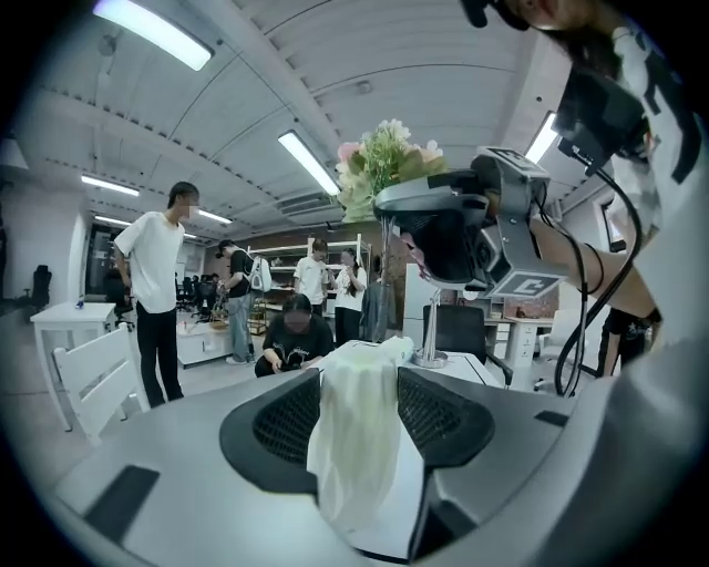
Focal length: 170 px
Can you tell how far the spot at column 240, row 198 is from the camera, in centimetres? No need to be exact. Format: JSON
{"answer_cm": 294}
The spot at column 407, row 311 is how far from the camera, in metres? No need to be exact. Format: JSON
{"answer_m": 2.41}
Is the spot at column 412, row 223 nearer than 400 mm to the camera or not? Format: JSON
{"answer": true}
